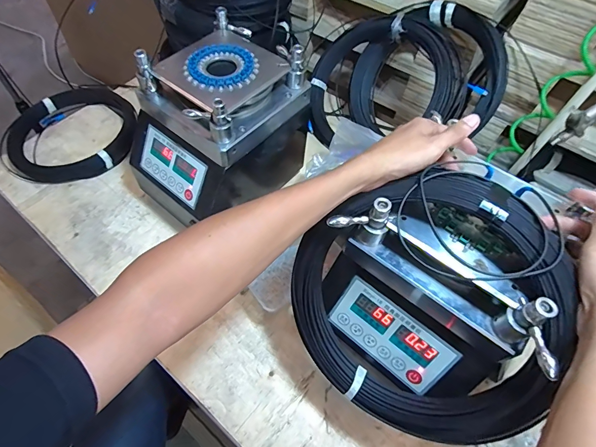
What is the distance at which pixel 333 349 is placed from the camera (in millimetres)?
490

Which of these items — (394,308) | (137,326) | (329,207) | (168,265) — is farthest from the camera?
(394,308)

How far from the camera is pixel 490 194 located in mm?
387

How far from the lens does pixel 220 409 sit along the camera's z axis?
0.547m

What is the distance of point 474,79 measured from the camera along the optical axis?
0.966 meters

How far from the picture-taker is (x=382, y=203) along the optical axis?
1.346ft

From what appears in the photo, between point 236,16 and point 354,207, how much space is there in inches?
23.33

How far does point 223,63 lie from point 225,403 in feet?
1.799

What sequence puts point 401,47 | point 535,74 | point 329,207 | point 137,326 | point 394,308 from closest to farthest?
point 137,326 < point 329,207 < point 394,308 < point 535,74 < point 401,47

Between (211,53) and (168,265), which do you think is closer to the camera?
(168,265)

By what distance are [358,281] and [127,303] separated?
12.21 inches

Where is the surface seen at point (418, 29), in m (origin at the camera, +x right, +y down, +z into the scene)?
(0.252, -0.411, 0.790)

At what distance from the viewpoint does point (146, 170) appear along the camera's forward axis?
650mm

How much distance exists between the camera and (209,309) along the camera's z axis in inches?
12.07

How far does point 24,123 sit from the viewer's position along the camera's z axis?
2.698 ft

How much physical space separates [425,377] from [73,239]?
665 millimetres

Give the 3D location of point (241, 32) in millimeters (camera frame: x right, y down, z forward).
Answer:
(-104, -347, 651)

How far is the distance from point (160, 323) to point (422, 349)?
33.6cm

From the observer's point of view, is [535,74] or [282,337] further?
[535,74]

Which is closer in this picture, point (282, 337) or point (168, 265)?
point (168, 265)

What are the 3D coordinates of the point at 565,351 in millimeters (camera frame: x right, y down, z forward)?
(251, 121, 363)

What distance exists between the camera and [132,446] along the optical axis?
55.5cm

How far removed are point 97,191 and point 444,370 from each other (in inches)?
28.98
